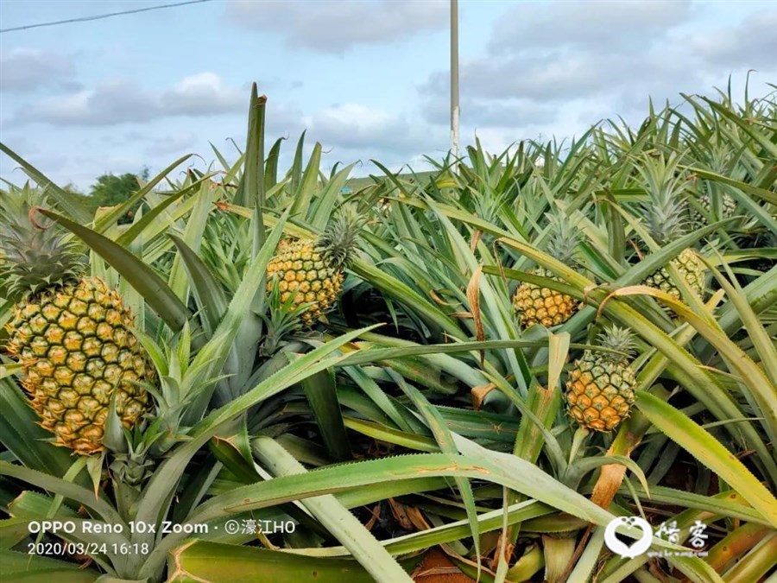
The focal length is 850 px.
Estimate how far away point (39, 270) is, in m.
1.182
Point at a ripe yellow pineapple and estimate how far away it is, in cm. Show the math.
Position in the image: (670, 223)
Edges: (658, 159), (680, 297)
Span in the image = √((680 − 658)² + (297 − 159)²) = 140 px
True span ≈ 28.0 cm
Distance from the camera = focal length × true span ÷ span in the image = 850 × 28.0 ÷ 140 = 170.0 cm
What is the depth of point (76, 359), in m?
1.164
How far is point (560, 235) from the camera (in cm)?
165.3
